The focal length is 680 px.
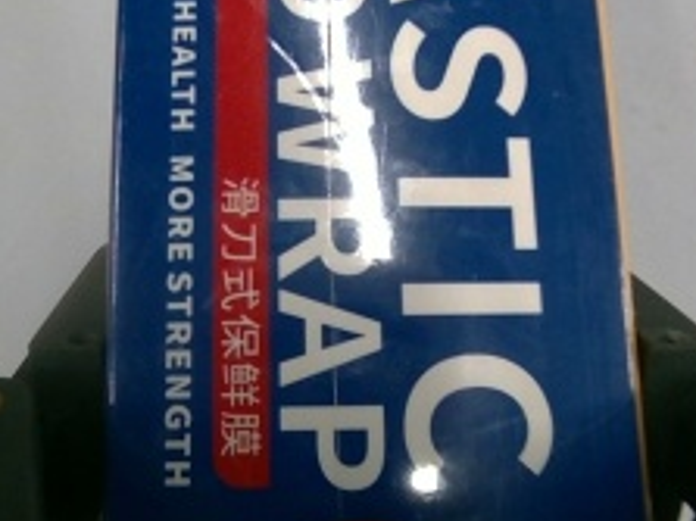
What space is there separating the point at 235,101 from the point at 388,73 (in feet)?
0.05

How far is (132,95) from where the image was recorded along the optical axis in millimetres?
65

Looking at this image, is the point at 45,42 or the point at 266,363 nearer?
the point at 266,363

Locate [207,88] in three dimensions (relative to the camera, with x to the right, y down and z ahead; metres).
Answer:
(-0.014, -0.017, 0.066)

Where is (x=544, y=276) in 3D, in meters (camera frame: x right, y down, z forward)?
(0.019, 0.001, 0.066)

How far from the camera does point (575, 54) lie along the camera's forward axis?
0.07 m

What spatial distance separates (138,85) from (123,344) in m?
0.03

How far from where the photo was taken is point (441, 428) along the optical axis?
2.47 inches

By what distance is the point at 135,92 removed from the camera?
2.57 inches

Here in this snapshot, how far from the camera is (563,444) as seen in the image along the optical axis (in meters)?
0.06

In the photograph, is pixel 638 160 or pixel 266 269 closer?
pixel 266 269

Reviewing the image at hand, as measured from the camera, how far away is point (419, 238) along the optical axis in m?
0.07

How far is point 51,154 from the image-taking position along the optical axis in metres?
0.17

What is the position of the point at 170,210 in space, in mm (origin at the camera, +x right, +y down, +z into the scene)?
(-17, -5, 64)

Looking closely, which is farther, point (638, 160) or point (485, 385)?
point (638, 160)

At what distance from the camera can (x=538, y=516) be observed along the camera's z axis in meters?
0.06

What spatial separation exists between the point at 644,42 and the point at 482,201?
0.13 meters

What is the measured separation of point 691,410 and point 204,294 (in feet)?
0.18

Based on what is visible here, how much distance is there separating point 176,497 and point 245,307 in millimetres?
18

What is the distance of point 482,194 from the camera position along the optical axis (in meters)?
0.07
